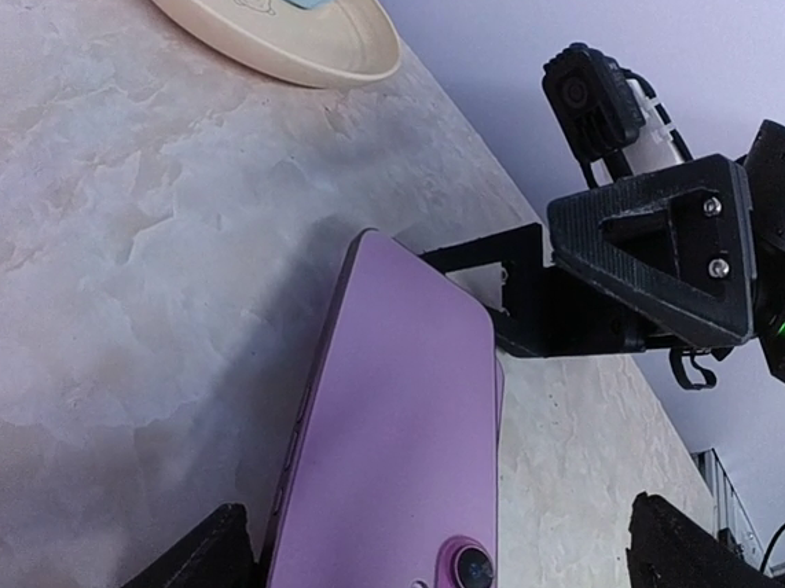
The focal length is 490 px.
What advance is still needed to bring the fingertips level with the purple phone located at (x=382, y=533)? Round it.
0.01 m
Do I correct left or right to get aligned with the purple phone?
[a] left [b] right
a
